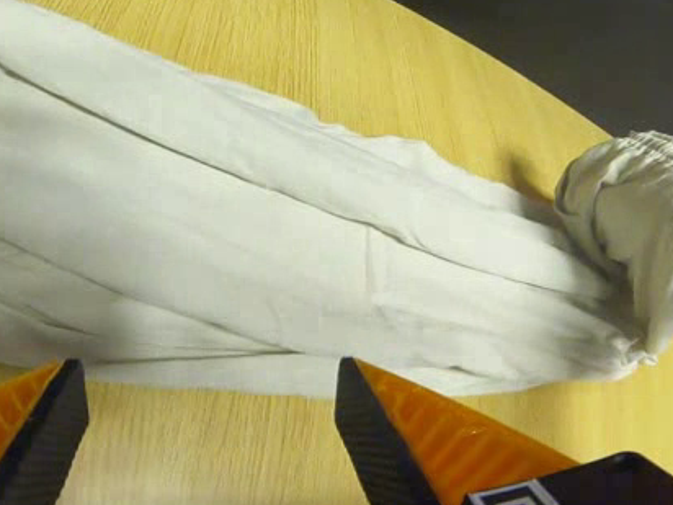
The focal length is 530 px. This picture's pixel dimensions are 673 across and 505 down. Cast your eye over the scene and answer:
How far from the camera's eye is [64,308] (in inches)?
10.94

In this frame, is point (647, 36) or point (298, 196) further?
point (647, 36)

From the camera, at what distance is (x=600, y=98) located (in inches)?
29.32

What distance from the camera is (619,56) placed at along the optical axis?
0.637m

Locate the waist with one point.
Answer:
[639,223]

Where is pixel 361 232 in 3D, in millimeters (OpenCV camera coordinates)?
(21, -18, 438)

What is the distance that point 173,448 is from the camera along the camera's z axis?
0.282 metres

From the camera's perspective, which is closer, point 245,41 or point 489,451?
point 489,451

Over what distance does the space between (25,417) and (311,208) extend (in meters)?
0.336

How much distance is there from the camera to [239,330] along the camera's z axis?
0.342 m

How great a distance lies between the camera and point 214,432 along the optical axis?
0.302 m

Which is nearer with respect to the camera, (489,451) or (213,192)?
(489,451)

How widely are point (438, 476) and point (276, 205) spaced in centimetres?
32.9

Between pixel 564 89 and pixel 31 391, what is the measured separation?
0.826 metres

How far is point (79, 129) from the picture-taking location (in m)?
0.324

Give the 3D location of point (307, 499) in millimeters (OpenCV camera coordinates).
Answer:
(-8, 191, 321)

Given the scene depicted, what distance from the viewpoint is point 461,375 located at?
17.03 inches

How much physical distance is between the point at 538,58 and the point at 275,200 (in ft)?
1.668
